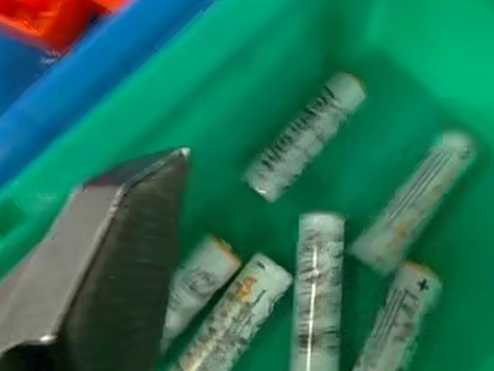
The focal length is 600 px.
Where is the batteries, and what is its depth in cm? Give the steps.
Position in the image: (317, 293)
Endpoints: (293, 297), (341, 300)
Span in the image = sqrt((341 - 293)**2 + (300 - 297)**2) = 48 px
True span ~ 1.5 cm
Distance = focal length * true span / span in the image = 600 * 1.5 / 48 = 18.8 cm
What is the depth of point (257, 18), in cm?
13.7
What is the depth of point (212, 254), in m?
0.186
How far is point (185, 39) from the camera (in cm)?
13.4
